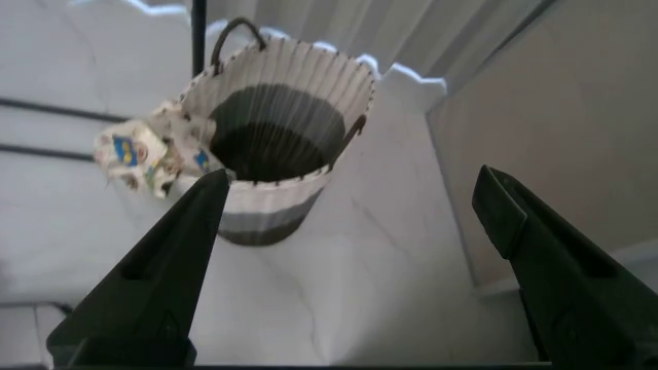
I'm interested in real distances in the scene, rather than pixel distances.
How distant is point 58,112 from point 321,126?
29.85 inches

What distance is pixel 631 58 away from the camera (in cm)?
84.8

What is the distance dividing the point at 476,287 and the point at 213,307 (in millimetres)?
884

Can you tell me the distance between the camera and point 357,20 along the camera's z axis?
1.294 m

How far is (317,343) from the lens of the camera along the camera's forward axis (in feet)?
2.994

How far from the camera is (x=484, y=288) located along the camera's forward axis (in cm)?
113.9

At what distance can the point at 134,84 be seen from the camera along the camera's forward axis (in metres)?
1.073

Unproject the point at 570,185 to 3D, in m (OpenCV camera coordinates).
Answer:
(0.698, 0.001, 0.935)

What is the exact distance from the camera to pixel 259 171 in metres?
1.068

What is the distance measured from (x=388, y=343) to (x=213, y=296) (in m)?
0.527

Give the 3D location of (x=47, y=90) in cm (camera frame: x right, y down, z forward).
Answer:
(-82.1, -27.8, 96.8)

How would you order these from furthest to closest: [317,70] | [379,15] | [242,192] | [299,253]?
[379,15], [299,253], [317,70], [242,192]

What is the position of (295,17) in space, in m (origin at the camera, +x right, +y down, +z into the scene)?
(-0.118, -0.650, 1.285)

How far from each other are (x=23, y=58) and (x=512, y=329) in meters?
1.820

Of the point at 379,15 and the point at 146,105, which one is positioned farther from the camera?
the point at 379,15

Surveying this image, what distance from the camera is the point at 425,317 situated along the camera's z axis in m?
1.065

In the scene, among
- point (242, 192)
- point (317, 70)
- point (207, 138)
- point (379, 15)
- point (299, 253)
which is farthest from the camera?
point (379, 15)

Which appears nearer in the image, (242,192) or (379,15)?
(242,192)

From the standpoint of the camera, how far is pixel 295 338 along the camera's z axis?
89.9 cm

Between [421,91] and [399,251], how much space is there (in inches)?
31.31

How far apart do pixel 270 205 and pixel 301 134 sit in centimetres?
41.5

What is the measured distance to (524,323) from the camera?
118.9 cm

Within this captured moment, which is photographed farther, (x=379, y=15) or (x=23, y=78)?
(x=379, y=15)
